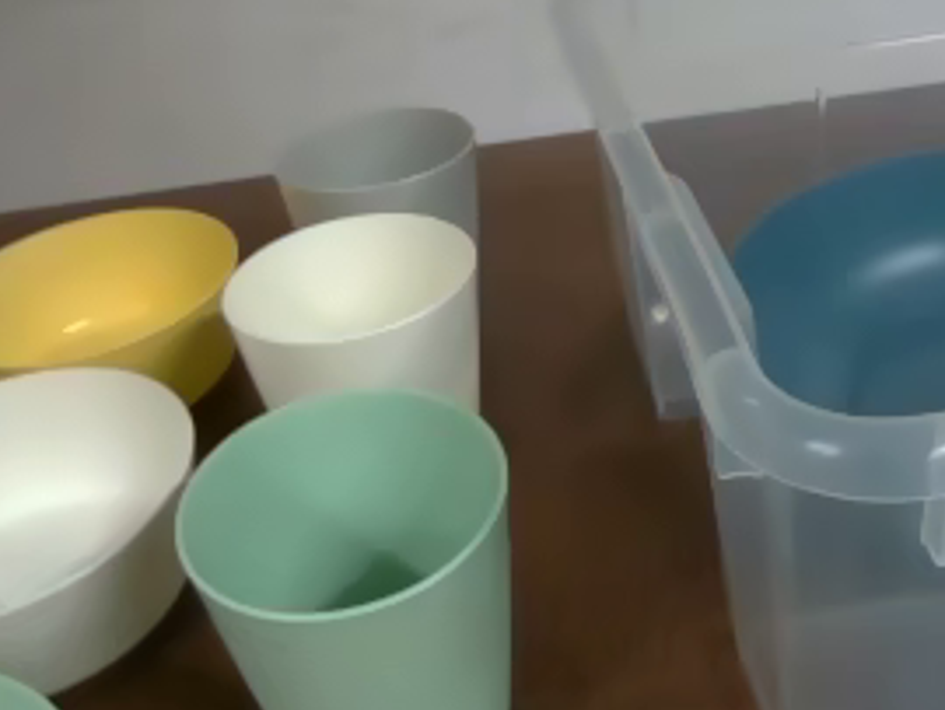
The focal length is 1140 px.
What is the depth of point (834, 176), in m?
0.436
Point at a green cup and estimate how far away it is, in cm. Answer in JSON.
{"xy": [344, 540], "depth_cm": 29.7}
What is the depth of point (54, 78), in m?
0.586
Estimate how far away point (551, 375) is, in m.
0.417
